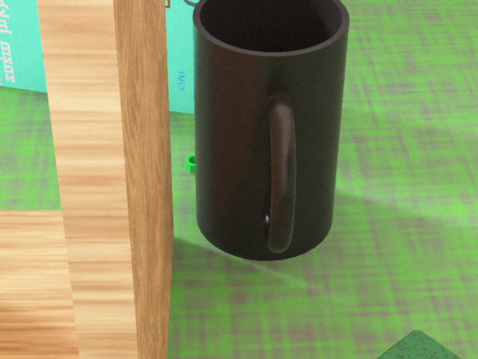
Let me know the depth of the mug @ column 246, row 112. Answer in inches. Round it. Answer in JSON.
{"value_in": 17}
Guess how far point column 1, row 319 is from the lens. Answer in inches. Round it. Answer in JSON.
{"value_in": 17}
So how far away from us is point column 318, row 128 in this picture in inches? Round it. Answer in JSON.
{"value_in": 18}
I'd like the distance from the camera to point column 210, row 94. Answer in inches. Round it. Answer in JSON.
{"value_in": 17}
Camera distance of point column 172, row 231 in inches? Round it. Answer in JSON.
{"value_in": 19}
